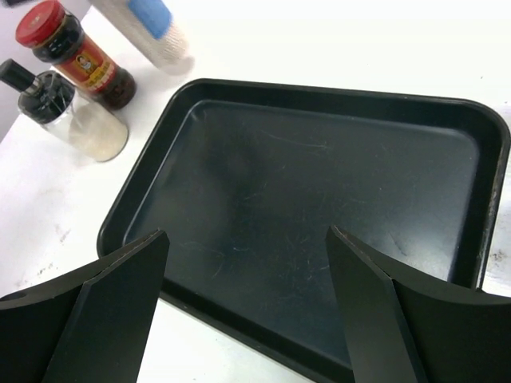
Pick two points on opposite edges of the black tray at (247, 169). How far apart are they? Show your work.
Real size ≈ 34.6 cm
Edges: (162, 115), (476, 285)
Size in the image = √((476 - 162)² + (285 - 115)²) = 357 px
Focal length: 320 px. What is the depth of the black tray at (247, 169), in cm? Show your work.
Distance = focal length · real size / size in the image = 320 · 34.6 / 357 = 31.0 cm
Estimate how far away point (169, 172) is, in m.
0.368
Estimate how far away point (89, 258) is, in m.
0.363
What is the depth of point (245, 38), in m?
0.413
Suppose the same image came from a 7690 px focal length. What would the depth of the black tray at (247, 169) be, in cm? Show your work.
Distance = focal length · real size / size in the image = 7690 · 34.6 / 357 = 745.3 cm
